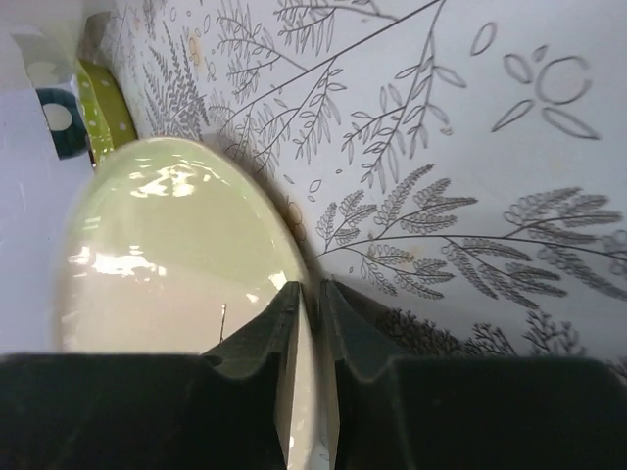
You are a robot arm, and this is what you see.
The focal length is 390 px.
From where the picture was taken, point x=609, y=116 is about 6.2 centimeters away.
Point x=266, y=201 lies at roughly 15.9 centimeters from the camera.
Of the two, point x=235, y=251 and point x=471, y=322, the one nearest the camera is point x=471, y=322.
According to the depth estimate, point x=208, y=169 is 19.2 centimeters from the camera.
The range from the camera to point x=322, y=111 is 12.1 centimeters.
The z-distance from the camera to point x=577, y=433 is 3.0 centimeters.
